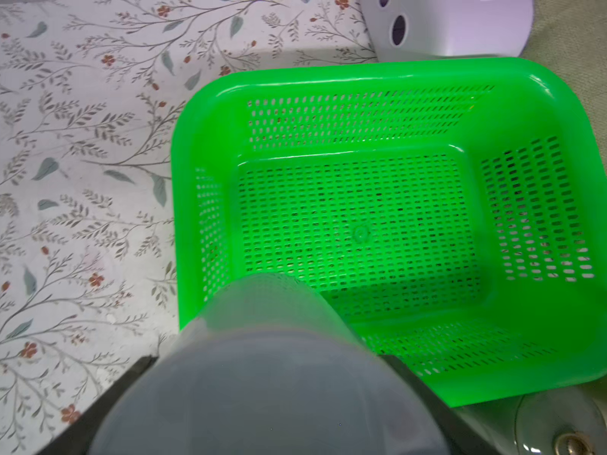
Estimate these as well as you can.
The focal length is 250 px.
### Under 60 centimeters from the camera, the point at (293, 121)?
yes

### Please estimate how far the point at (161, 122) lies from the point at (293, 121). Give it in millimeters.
162 millimeters

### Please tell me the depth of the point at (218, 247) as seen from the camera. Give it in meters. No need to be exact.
0.24 meters

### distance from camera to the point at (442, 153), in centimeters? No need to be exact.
34 centimeters

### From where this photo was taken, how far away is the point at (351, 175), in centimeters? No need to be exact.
31 centimeters

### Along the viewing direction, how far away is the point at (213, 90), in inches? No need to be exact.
8 inches

